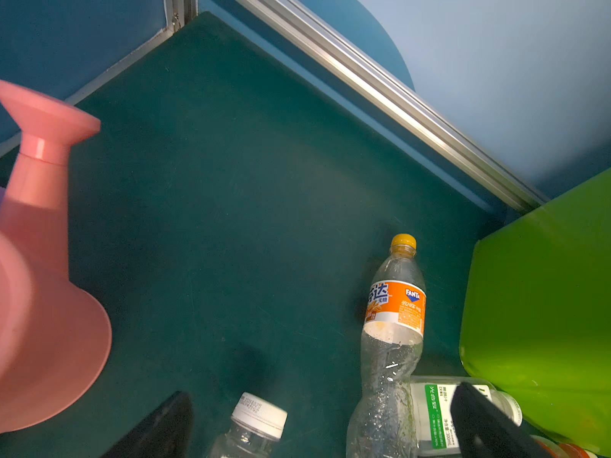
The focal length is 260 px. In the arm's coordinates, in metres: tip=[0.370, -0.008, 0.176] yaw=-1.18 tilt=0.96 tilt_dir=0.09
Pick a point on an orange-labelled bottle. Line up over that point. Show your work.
Orange-labelled bottle: at (394, 310)
Where the gripper would land: (243, 386)
Error right in the image: about 0.132 m
Error up in the image: about 0.063 m
Image right, in the arm's axes = (cos(yaw), sin(yaw)) = (cos(-1.18), sin(-1.18)) = (0.381, -0.925)
Image up, in the arm's axes = (-sin(yaw), cos(yaw)) = (0.925, 0.381)
Move = error right * image right + error up * image up = 0.132 * (0.381, -0.925) + 0.063 * (0.925, 0.381) = (0.109, -0.098) m
New position = tip + move = (0.370, -0.008) + (0.109, -0.098) = (0.479, -0.106) m
Length of the move = sqrt(0.109^2 + (-0.098)^2) = 0.147 m
Lined up already (within 0.02 m)? 0.147 >= 0.02, so no
